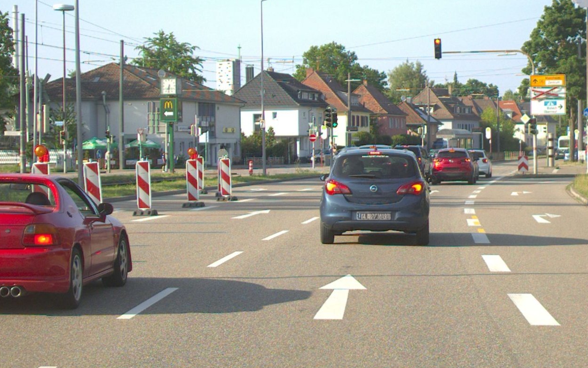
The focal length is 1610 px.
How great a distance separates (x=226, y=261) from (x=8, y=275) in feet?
25.0

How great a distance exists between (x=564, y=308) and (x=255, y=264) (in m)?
5.84

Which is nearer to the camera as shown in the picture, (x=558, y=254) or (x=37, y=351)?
(x=37, y=351)

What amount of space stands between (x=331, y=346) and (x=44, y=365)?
231 cm

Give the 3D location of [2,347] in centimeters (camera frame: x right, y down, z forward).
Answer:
(-219, 122, 1217)

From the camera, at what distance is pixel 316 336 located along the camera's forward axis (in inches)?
506

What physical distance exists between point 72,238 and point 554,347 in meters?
4.36

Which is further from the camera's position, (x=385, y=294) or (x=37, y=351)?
(x=385, y=294)

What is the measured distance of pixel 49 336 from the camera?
42.3 ft

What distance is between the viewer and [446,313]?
581 inches

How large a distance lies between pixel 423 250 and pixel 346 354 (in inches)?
466

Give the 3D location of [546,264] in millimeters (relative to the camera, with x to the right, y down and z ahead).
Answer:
(3257, 1036, 20701)

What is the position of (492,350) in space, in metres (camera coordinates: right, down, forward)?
(1.49, 1.24, 11.98)

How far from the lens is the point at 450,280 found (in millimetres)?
18238

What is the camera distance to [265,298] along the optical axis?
1605 cm

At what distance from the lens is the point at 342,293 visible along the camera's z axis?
54.2ft

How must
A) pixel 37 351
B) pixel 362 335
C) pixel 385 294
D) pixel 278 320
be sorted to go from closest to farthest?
pixel 37 351
pixel 362 335
pixel 278 320
pixel 385 294

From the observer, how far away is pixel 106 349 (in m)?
12.0

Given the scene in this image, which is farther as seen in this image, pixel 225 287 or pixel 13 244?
pixel 225 287

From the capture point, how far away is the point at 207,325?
44.9 ft

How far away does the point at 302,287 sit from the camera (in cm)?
1706

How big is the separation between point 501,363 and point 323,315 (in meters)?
3.30

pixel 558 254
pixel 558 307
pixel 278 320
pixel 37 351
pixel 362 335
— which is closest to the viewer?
pixel 37 351
